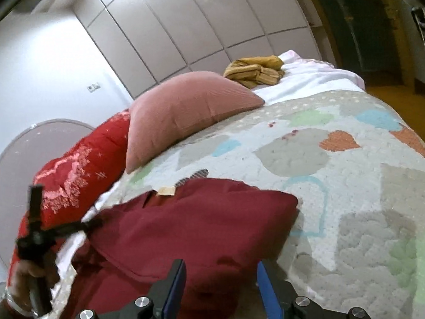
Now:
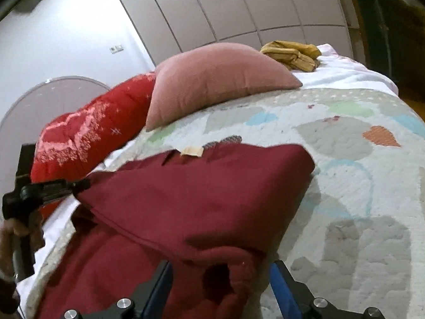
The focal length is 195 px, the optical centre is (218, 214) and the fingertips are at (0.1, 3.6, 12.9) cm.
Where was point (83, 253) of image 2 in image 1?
[85, 294]
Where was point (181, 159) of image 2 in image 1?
[157, 200]
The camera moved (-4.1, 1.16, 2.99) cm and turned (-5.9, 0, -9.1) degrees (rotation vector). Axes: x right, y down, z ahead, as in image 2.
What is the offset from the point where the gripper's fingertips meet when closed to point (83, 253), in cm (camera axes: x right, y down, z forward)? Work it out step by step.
In image 1: (85, 294)
Lens distortion: too large to triangulate
Estimated depth ≈ 24.2 cm
Right of the camera ≈ -20.8 cm
Down from the camera ≈ 6.0 cm
Offset = (right, down, depth) - fingertips = (-20.8, 6.0, 24.2) - (0.1, 3.6, 12.9) = (-20.9, 2.4, 11.3) cm
Between the fingers? no
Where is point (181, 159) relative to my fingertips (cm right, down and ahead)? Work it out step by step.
In image 1: (157, 200)
Lens distortion: small
Corrected for the turn = (157, 200) rotated by (5.9, 0, 9.1) degrees = (161, 170)
Parallax in x = 161 - 181 = -20 px
Pixels from centre = 161 - 218 = -57 px
Depth = (focal length × move right - pixels from centre × move ahead) / parallax = (195 × (-4.1) - (-57) × 2.99) / (-20) = (-799.5 - (-170.43)) / (-20) = -629.07 / (-20) = 31.5 cm
Right of the camera ≈ -6.2 cm
Down from the camera ≈ -9.2 cm
Offset = (right, down, depth) - fingertips = (-6.2, -9.2, 31.5) - (0.1, 3.6, 12.9) = (-6.3, -12.8, 18.6) cm
Between the fingers? no
